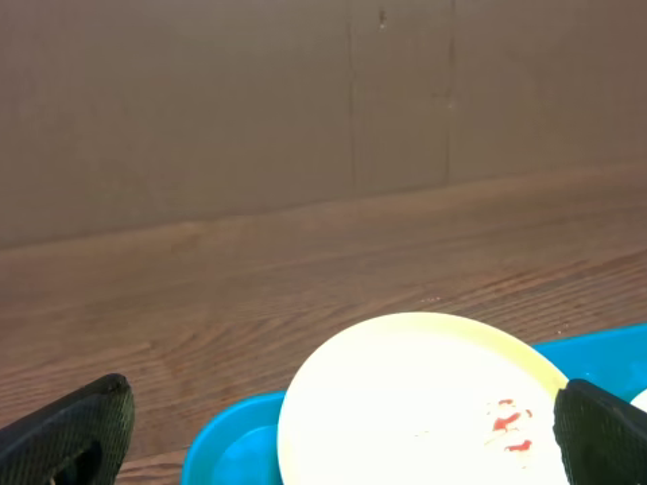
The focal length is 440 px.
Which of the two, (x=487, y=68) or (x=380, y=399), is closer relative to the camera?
(x=380, y=399)

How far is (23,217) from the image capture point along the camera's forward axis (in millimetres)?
581

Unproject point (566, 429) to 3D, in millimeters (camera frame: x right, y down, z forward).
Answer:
(52, 40, 89)

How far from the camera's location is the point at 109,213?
23.49 inches

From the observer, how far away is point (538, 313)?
0.378 meters

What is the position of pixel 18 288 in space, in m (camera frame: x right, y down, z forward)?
(-0.326, 0.050, 0.481)

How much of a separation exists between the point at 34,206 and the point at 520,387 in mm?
599

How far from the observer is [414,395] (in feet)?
0.950

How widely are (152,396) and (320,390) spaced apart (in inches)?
5.20

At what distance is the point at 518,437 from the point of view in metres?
0.259

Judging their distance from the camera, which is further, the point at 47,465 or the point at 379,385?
the point at 379,385

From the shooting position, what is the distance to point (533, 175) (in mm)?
659

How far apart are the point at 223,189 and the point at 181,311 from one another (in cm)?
23.3

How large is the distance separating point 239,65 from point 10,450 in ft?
1.794

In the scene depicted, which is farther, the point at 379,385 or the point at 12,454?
the point at 379,385

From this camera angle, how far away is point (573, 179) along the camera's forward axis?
0.632 meters

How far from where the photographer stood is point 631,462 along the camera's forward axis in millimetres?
69

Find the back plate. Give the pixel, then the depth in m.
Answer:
(411, 404), 0.284 m
